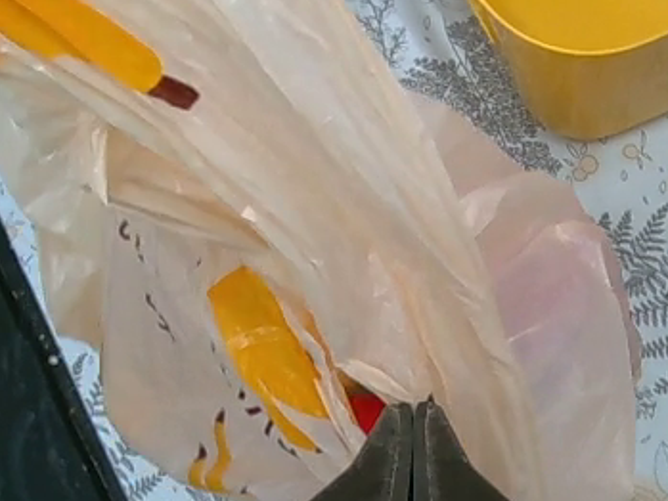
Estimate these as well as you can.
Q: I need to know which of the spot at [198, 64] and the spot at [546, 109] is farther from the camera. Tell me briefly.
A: The farther one is the spot at [546, 109].
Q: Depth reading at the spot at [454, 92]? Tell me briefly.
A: The camera is 44.9 cm from the spot at [454, 92].
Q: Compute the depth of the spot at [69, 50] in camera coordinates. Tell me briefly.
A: Estimated at 15.3 cm.
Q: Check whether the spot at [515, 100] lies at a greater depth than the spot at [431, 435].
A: Yes.
